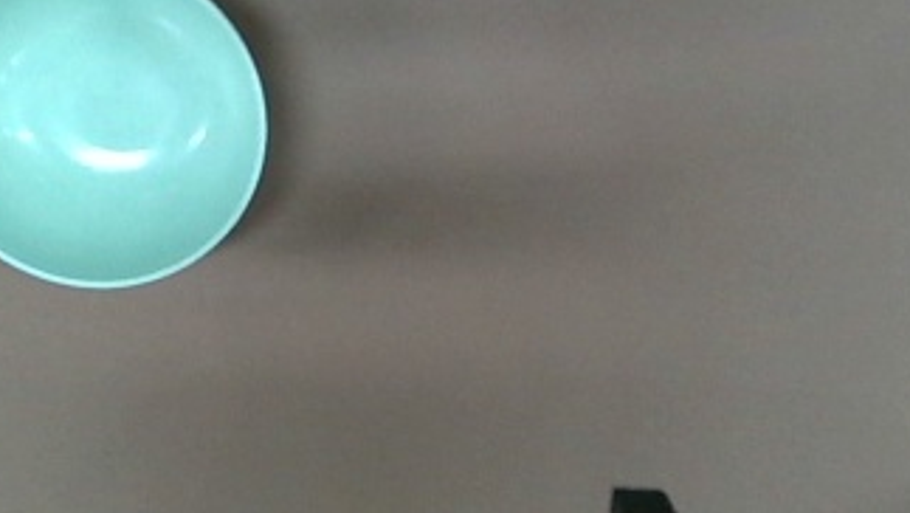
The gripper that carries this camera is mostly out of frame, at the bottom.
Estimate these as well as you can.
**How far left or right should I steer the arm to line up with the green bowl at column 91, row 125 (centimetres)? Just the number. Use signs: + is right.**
-10.7

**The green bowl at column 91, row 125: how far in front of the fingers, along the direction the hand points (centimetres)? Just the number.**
31.3

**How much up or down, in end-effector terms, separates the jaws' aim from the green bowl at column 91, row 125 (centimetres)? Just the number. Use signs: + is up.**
1.9

